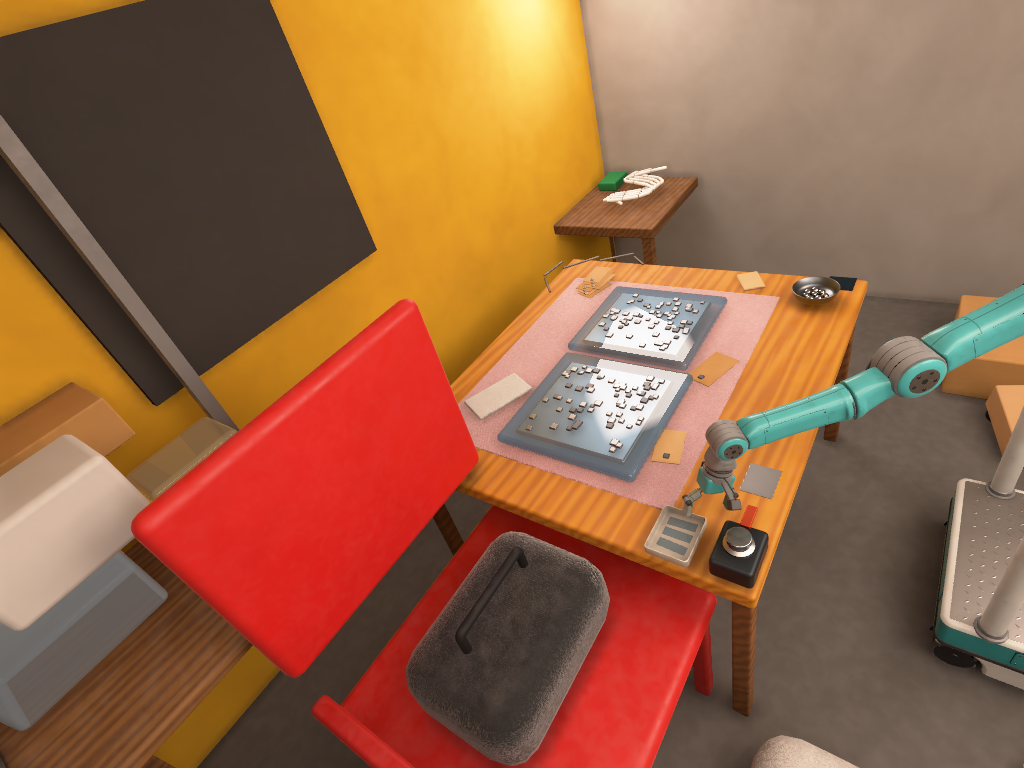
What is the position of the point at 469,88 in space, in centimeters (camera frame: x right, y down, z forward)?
(-18.7, -130.0, 244.2)

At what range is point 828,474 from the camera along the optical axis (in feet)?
7.513

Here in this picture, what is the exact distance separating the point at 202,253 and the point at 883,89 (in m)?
2.883

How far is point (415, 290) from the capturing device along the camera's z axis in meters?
2.414

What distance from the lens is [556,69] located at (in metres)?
2.921

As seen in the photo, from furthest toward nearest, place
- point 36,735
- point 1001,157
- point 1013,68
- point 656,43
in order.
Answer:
point 656,43 > point 1001,157 > point 1013,68 > point 36,735

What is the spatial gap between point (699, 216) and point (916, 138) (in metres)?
1.093

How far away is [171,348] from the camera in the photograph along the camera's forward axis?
5.086 feet

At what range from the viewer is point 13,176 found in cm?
128.8

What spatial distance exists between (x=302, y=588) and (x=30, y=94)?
1301mm

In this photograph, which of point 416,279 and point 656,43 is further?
point 656,43

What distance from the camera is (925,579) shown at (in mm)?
1884

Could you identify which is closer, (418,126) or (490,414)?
(490,414)

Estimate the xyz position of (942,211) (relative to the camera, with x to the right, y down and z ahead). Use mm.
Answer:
(2066, -828, 2664)

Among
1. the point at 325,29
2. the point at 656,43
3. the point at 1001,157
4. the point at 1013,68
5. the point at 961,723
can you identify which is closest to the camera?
the point at 961,723

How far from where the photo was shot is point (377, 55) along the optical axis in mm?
2038

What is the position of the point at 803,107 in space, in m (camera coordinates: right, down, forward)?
(1.423, -1.350, 2.710)

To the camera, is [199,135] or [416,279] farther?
[416,279]

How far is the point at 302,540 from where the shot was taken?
4.023ft

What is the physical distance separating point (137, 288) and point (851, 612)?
7.964ft

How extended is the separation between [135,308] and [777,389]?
182.1 cm

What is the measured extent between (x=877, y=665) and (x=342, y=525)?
66.17 inches

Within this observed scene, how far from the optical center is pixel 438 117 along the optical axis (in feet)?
7.647
